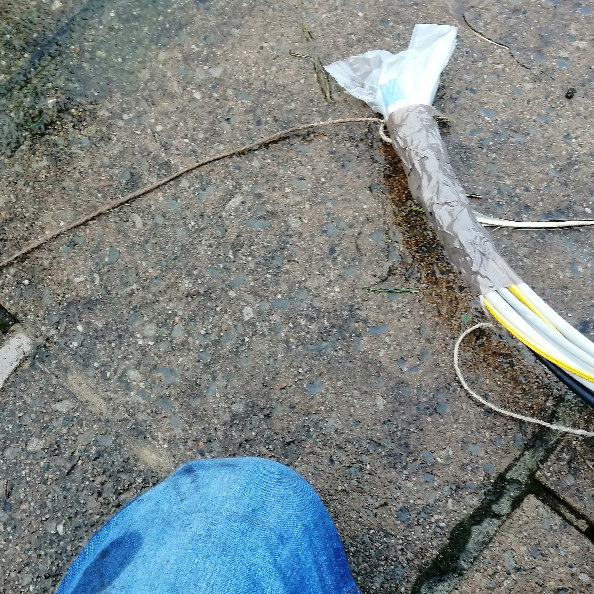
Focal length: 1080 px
how far away is the white plastic bag scrap at pixel (399, 70) from the camera in this shot
Use cm. Format: JSON
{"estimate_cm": 92.4}

What's the span of the white plastic bag scrap at pixel (399, 70) along its longest direction, in cm? Format: JSON
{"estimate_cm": 10.3}

Tell me how far into the scene the silver duct tape wrap sits, measured from the camera. Use cm. Format: JSON
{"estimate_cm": 86.8}

distance from the silver duct tape wrap at pixel (445, 199) to the white plastic bag scrap at pixel (399, 70), in cm? Format: JSON
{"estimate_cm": 12.9}

